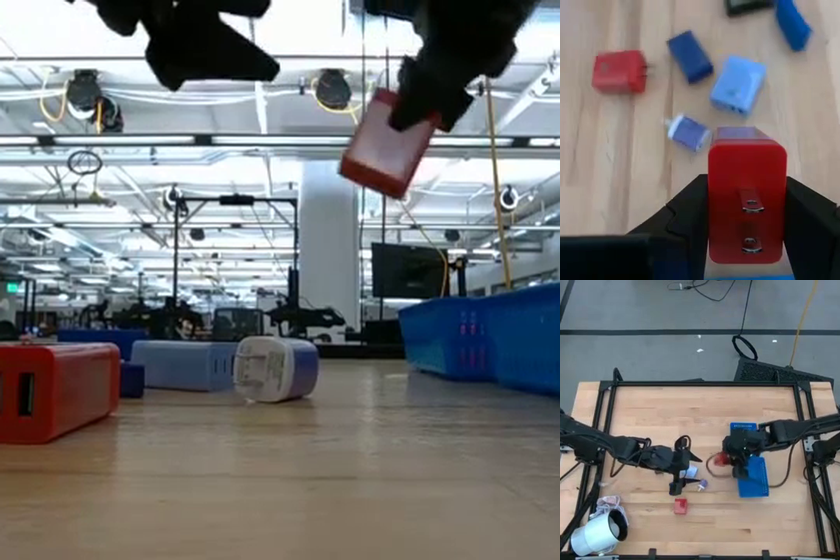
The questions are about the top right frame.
1. which of the red block @ column 745, row 203 and the surface at column 594, row 32 does the camera see from farther away
Probably the surface at column 594, row 32.
2. I'd like the distance from the camera to the surface at column 734, row 238.
About 8.9 centimetres from the camera.
3. Distance of the surface at column 692, row 240 from the lens?
Roughly 6.6 centimetres.
4. Of the surface at column 798, row 265 and the surface at column 663, row 200, which lies nearer to the camera?
The nearer one is the surface at column 798, row 265.
5. Out of the surface at column 722, row 174 and the surface at column 806, row 121, which is closer in?
The surface at column 722, row 174.
6. What distance separates the surface at column 722, row 174 from the red block @ column 745, row 203?
~1.2 centimetres
